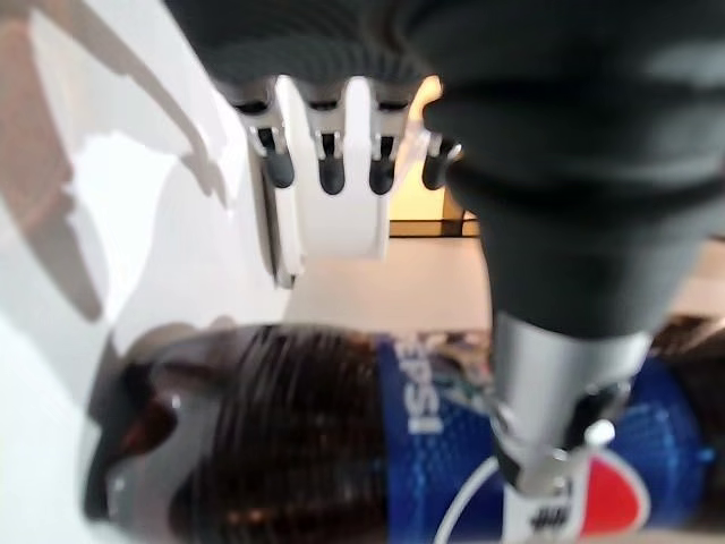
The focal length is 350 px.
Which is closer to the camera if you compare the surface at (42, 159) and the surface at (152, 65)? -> The surface at (42, 159)
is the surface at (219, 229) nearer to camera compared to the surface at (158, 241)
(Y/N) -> N
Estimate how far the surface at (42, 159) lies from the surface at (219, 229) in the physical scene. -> 4 inches
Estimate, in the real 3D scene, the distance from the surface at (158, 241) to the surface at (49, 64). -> 2 inches
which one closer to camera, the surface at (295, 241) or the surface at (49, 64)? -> The surface at (49, 64)
